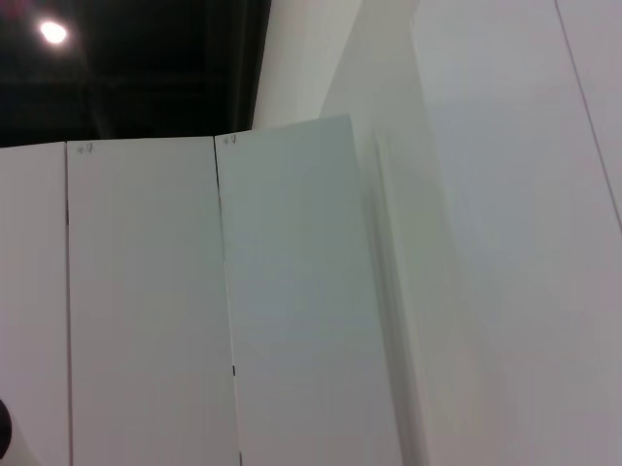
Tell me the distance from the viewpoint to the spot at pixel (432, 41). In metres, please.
About 1.03 meters
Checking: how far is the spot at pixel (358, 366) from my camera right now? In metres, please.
About 1.31 meters
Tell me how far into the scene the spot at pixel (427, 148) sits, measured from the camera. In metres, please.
About 1.08 meters
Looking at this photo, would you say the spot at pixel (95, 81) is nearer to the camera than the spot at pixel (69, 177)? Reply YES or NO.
NO
